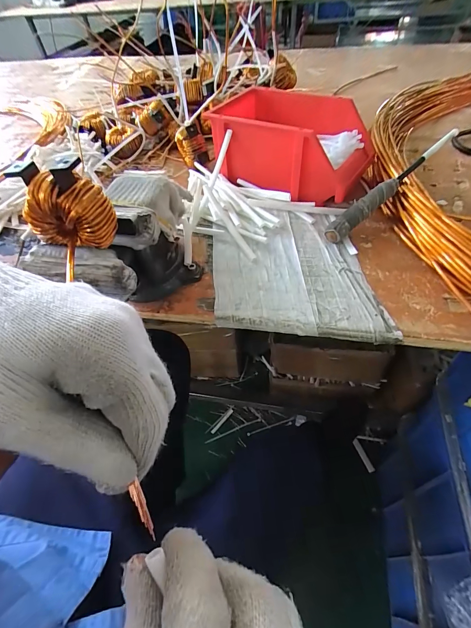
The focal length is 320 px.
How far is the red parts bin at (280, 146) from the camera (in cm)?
52.7
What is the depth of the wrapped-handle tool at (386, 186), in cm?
46.9
